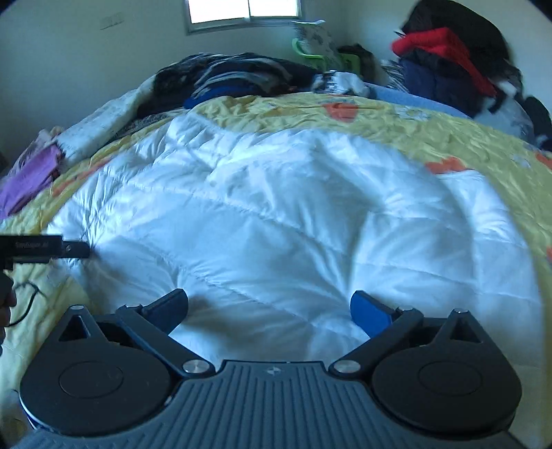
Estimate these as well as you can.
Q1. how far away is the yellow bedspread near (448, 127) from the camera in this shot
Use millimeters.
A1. 445 millimeters or so.

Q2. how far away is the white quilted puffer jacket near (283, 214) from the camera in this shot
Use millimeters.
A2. 171 millimeters or so.

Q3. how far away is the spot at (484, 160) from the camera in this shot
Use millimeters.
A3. 336 millimeters or so.

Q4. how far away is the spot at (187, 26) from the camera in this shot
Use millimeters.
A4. 1422 millimeters or so.

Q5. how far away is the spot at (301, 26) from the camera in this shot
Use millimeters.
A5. 1566 millimeters or so.

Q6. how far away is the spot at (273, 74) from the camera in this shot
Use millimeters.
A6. 661 millimeters or so.

